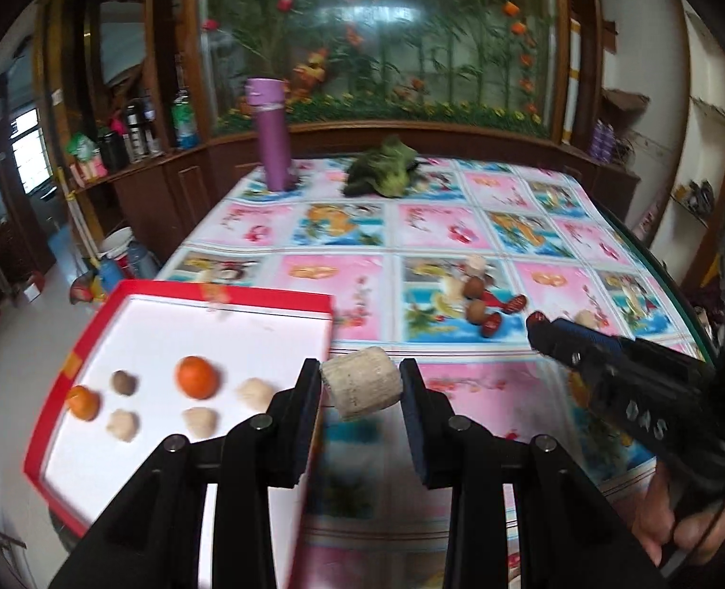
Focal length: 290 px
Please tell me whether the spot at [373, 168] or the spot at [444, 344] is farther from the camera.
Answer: spot at [373, 168]
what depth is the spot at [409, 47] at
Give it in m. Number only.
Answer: 0.924
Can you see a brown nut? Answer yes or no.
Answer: Yes.
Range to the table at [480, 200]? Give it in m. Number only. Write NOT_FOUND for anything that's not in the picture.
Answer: 0.457
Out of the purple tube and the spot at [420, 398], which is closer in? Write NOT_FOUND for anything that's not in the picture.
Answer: spot at [420, 398]
